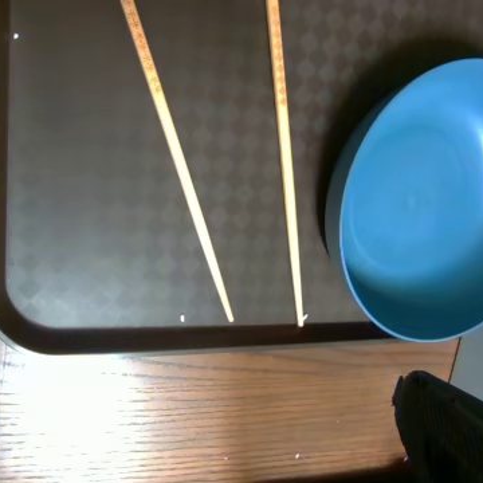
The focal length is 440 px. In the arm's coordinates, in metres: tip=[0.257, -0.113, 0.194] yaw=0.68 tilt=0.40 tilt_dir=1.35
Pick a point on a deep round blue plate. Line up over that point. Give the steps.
Deep round blue plate: pixel (452, 196)
Spot straight below the gripper: (90, 231)
Offset right in the picture ≈ 0.293 m
Offset up in the picture ≈ 0.018 m
Picture right, in the arm's axes = (cos(yaw), sin(yaw)) = (cos(0.68), sin(0.68)) = (0.778, 0.629)
Picture up, in the arm's axes = (-sin(yaw), cos(yaw)) = (-0.629, 0.778)
Move = offset right · picture right + offset up · picture up = 0.293 · (0.778, 0.629) + 0.018 · (-0.629, 0.778) = (0.217, 0.198) m
Goal = tip + move = (0.257, -0.113) + (0.217, 0.198) = (0.474, 0.085) m
Distance to move = √(0.217² + 0.198²) = 0.294 m
Lined up before moving (within 0.02 m)? 0.294 ≥ 0.02, so no
